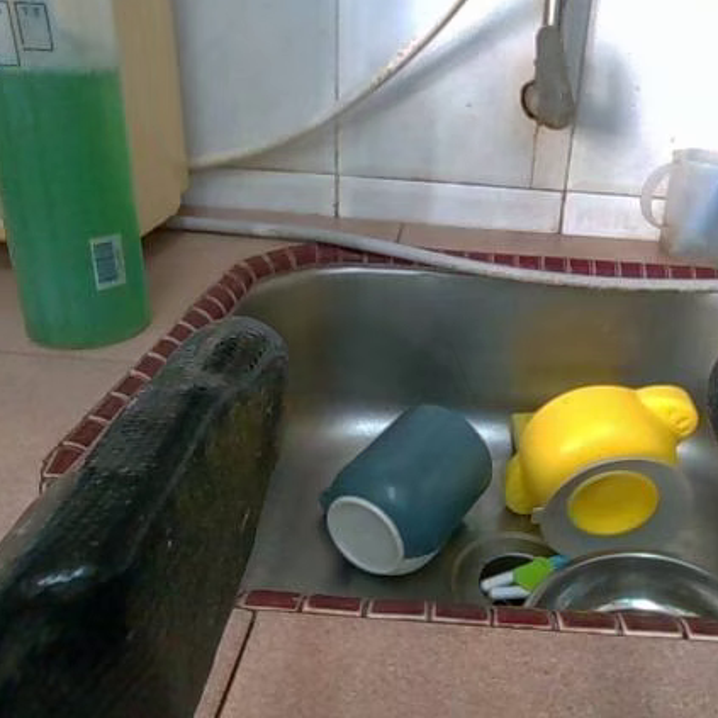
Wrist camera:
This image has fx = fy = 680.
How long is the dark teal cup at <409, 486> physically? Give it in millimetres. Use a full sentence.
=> The longest measurement of the dark teal cup at <409, 486> is around 115 millimetres.
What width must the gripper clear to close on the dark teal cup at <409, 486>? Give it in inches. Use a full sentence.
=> Measured across, the dark teal cup at <409, 486> comes to 3.1 inches.
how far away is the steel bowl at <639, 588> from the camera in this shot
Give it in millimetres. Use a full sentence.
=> The steel bowl at <639, 588> lies at roughly 391 millimetres from the camera.
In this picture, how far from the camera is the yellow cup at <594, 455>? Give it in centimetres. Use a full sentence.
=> In camera coordinates, the yellow cup at <594, 455> has a depth of 42.3 centimetres.
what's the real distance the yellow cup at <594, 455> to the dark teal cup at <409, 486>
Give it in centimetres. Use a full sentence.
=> The segment joining the yellow cup at <594, 455> and the dark teal cup at <409, 486> has a length of 11.6 centimetres.
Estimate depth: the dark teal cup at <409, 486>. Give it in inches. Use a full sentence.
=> Seen from the camera, the dark teal cup at <409, 486> lies at a depth of 16.0 inches.
